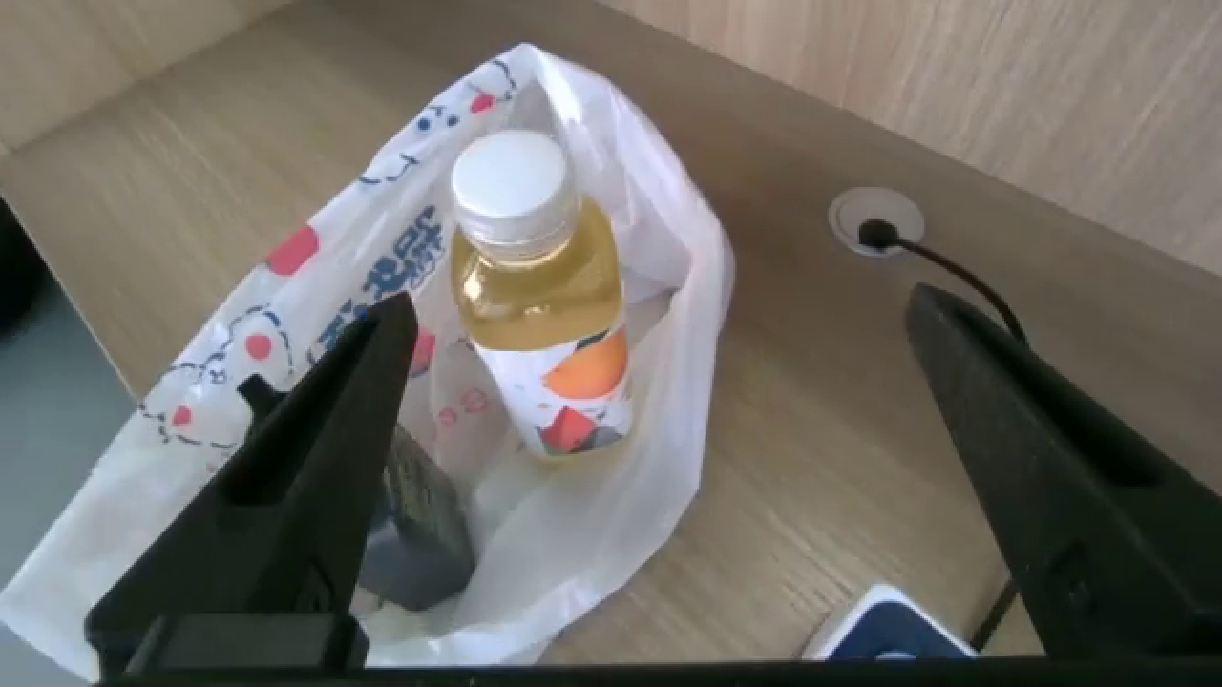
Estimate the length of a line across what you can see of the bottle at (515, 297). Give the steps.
Actual size ≈ 5.5 cm
Endpoints: (458, 306), (619, 281)
Apparent size = √((619 - 458)² + (306 - 281)²) = 163 px
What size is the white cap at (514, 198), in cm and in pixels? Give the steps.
Actual size ≈ 4.0 cm
Endpoints: (494, 135), (532, 255)
Apparent size = √((532 - 494)² + (255 - 135)²) = 126 px
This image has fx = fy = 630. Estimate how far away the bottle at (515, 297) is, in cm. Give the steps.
Depth = focal length × actual size / apparent size = 630 × 5.5 / 163 = 21.3 cm
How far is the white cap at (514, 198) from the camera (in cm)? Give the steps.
Depth = focal length × actual size / apparent size = 630 × 4.0 / 126 = 20.0 cm
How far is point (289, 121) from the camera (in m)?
0.501
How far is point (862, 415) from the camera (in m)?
0.319
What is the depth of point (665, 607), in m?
0.273
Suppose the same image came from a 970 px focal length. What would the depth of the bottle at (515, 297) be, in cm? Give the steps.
Depth = focal length × actual size / apparent size = 970 × 5.5 / 163 = 32.7 cm
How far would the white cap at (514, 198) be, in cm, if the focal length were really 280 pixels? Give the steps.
Depth = focal length × actual size / apparent size = 280 × 4.0 / 126 = 8.9 cm
